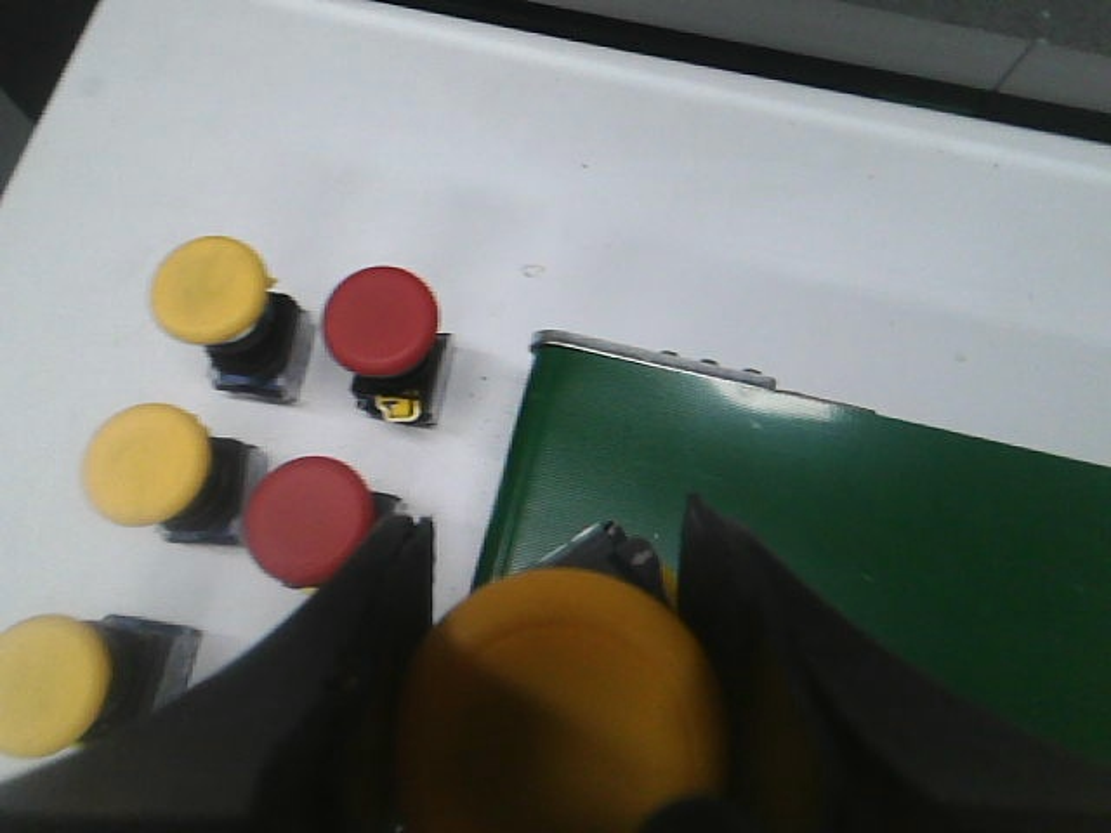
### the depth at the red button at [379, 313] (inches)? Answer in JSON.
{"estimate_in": 10.9}

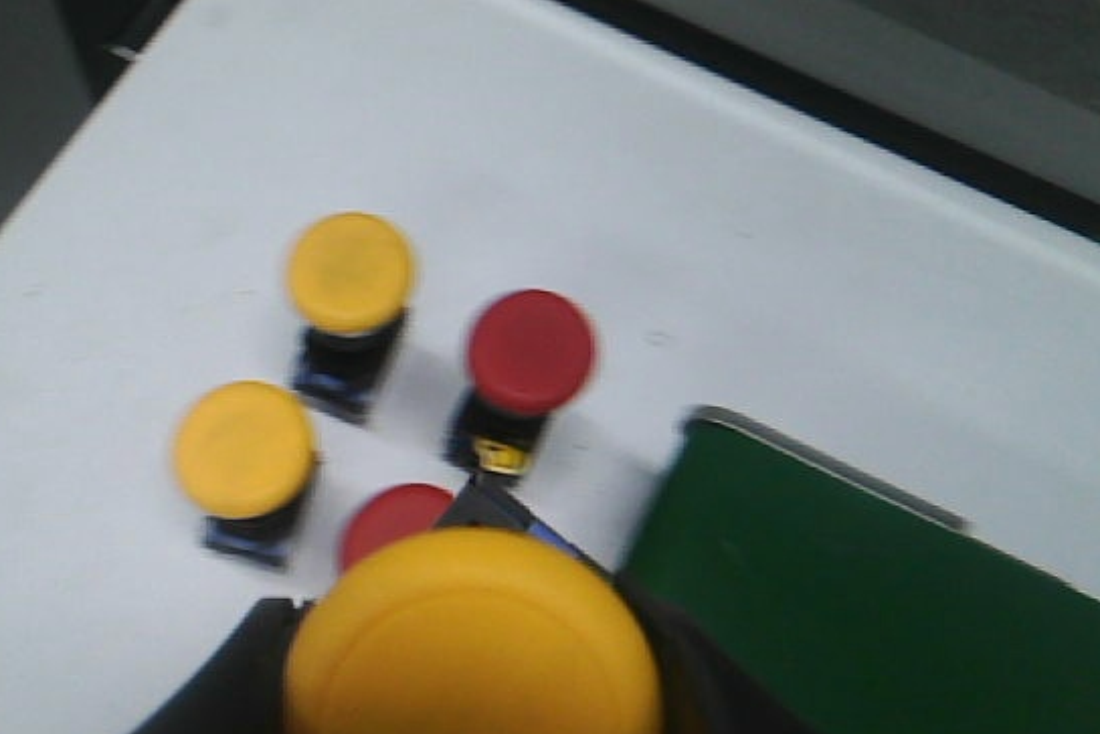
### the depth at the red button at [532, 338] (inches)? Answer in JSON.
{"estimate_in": 10.9}

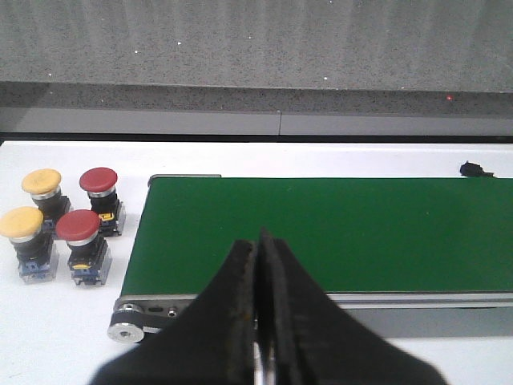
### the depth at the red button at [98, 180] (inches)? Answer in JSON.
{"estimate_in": 16.4}

